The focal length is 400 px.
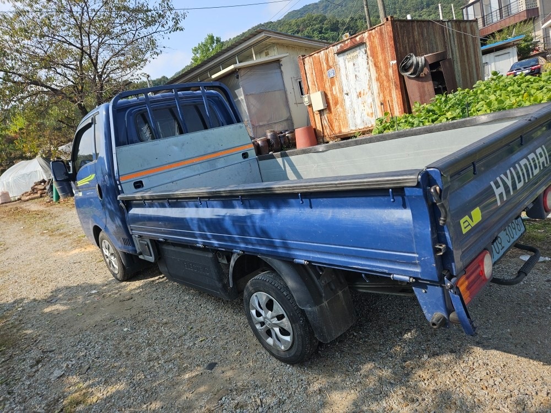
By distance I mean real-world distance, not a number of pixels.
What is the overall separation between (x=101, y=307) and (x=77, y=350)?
1.02 meters

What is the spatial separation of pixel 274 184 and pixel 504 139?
1.43 metres

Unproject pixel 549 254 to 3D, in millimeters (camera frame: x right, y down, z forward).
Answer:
(2626, 457, 3807)

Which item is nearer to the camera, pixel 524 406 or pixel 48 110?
pixel 524 406

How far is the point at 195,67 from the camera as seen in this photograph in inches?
665

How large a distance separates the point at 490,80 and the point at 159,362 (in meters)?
6.00

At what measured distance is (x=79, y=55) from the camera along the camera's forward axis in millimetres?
13672

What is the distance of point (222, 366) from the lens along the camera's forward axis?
10.4 ft

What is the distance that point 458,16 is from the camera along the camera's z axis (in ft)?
157

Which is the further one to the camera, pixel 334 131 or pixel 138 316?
pixel 334 131

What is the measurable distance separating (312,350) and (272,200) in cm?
111

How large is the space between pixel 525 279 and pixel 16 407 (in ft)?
14.4

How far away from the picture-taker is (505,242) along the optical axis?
2.60 meters

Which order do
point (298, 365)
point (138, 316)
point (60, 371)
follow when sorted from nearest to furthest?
1. point (298, 365)
2. point (60, 371)
3. point (138, 316)

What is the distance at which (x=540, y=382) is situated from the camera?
2.34m

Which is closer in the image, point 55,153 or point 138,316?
point 138,316

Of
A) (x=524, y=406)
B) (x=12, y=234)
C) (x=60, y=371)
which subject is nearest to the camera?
(x=524, y=406)

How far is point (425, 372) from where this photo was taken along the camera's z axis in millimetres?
2625

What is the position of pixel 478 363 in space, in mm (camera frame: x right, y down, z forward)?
(1329, 1030, 2602)

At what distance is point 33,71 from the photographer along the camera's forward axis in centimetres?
1305

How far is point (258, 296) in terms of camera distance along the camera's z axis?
304 centimetres

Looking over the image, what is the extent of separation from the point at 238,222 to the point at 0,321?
4033mm

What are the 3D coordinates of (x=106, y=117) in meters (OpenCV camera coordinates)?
(-1.89, -0.99, 4.42)
